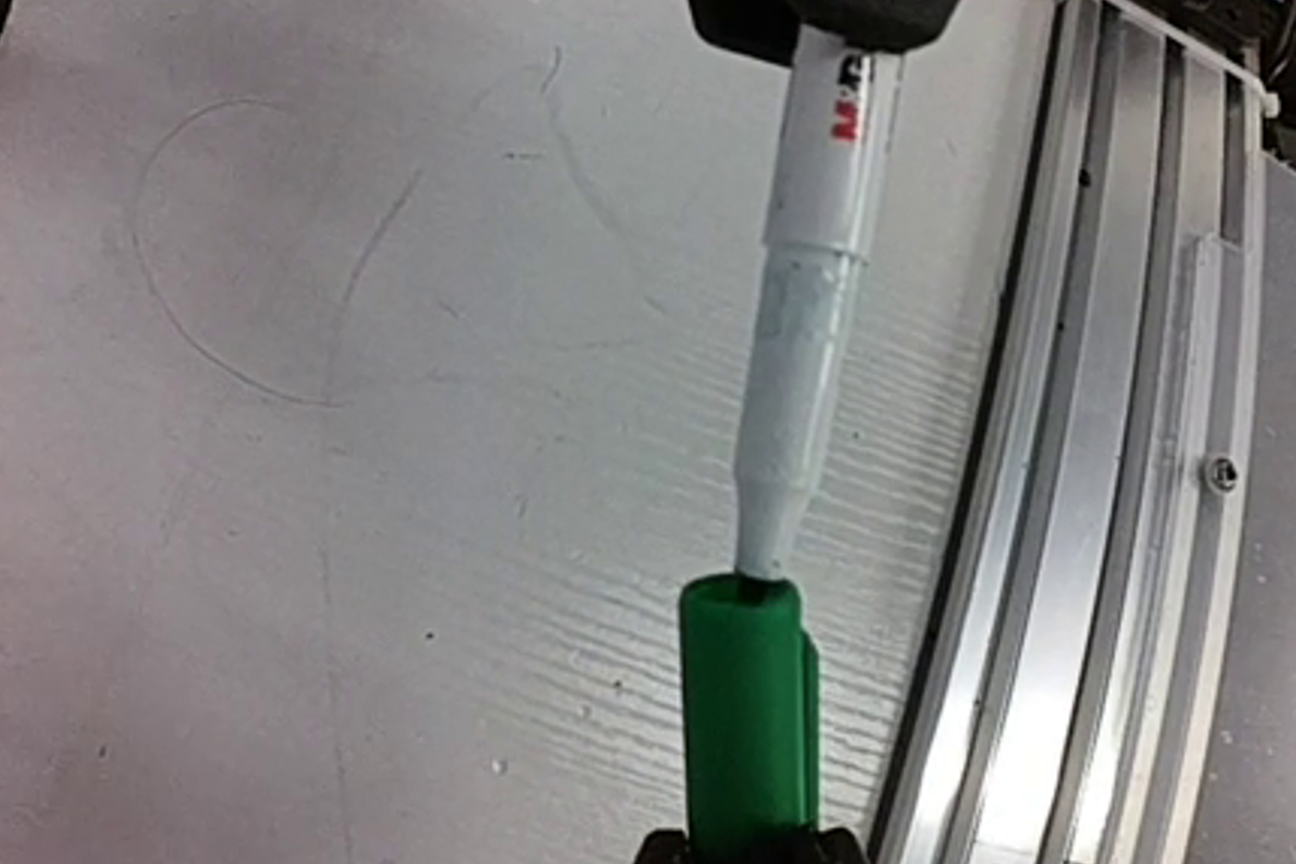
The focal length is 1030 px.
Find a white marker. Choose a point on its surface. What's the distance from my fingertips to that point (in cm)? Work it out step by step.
Where the fingertips would meet: at (762, 861), depth: about 9.4 cm
White marker: at (835, 134), depth: about 8.7 cm
Ahead = object depth - fingertip depth = 8.7 - 9.4 = -0.7 cm
Right of the fingertips: about 0.6 cm
Down from the fingertips: about -7.0 cm
Total distance = sqrt(ahead^2 + right^2 + down^2) = sqrt((-0.7)^2 + 0.6^2 + (-7.0)^2) = 7.1 cm
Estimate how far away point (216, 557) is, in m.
0.21
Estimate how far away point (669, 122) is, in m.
0.29
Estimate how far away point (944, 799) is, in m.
0.24
